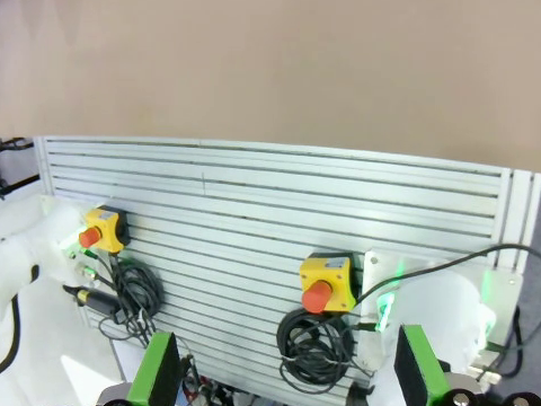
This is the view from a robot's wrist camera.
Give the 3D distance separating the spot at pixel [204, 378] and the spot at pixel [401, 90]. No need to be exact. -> ~32in.
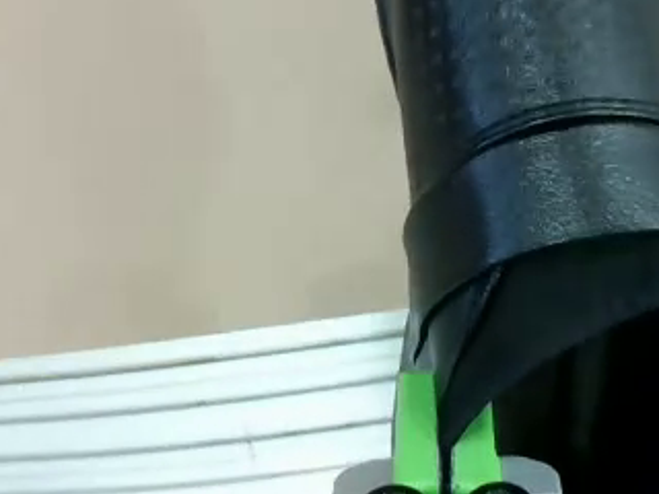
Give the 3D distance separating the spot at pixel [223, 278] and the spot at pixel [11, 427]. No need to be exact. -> ~11in.
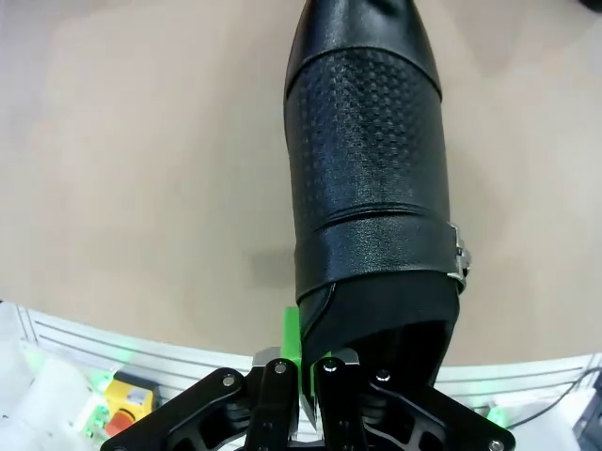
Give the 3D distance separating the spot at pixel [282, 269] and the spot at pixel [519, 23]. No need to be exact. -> ~9in.
